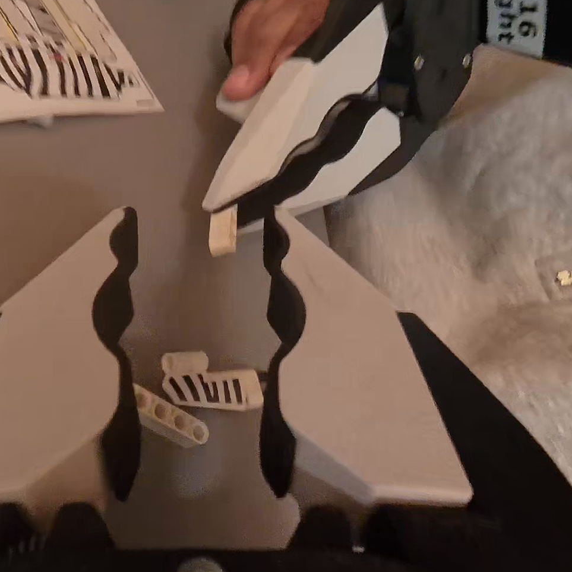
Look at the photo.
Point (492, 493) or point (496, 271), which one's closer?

point (492, 493)

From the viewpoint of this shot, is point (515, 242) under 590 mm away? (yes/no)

Yes

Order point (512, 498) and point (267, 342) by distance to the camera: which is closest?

point (512, 498)

